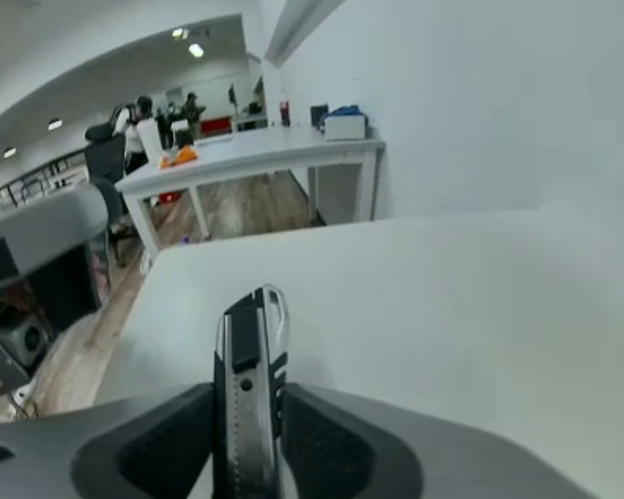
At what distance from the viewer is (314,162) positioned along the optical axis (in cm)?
84.3

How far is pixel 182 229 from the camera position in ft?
7.069

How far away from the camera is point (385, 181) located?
90.2 cm

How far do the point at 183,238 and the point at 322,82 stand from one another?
67.04 inches

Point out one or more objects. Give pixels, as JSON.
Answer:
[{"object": "slim black-and-grey utility knife", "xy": [246, 419]}]

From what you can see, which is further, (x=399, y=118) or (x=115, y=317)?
(x=115, y=317)

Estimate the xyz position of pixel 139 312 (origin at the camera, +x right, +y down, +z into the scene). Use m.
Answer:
(-0.191, 0.071, 0.215)

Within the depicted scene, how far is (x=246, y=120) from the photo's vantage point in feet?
12.865

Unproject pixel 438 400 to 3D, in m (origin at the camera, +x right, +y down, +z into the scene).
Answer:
(0.095, 0.102, 0.149)

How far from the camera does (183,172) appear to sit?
0.719 metres

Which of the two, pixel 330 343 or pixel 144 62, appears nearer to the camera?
pixel 330 343

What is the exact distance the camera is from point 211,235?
6.390 feet

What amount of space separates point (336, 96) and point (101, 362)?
1961 mm

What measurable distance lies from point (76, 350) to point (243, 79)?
21.036 feet

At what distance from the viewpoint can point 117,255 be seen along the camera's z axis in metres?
1.804

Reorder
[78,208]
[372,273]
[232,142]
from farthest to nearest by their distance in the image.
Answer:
[232,142] → [372,273] → [78,208]

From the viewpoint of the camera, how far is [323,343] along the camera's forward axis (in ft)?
0.628

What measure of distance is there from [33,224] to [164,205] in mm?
3370
